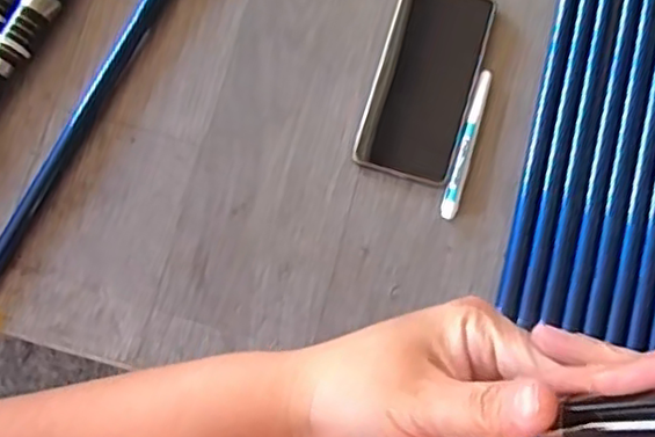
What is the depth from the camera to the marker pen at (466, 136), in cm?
57.7
